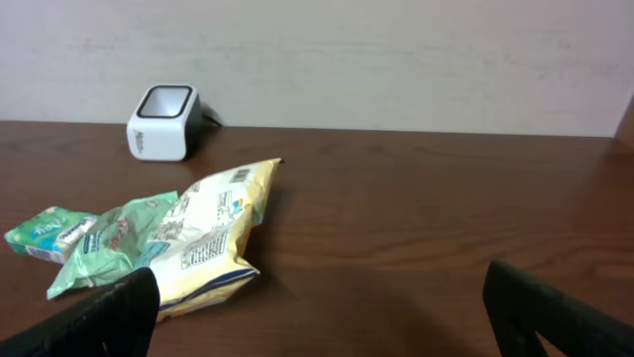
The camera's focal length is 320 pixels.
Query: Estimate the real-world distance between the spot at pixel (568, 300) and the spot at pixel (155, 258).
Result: It's about 27.4 cm.
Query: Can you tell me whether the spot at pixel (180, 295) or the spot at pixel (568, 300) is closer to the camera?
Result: Pretty sure it's the spot at pixel (568, 300).
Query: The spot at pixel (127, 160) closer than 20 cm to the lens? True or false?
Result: False.
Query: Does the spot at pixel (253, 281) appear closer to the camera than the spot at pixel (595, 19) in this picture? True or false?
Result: True.
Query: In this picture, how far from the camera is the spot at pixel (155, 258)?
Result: The spot at pixel (155, 258) sits about 26.5 cm away.
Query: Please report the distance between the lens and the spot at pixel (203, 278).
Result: I'd estimate 24.3 cm.
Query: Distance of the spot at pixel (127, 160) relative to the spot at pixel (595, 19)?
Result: They're about 76.6 cm apart.
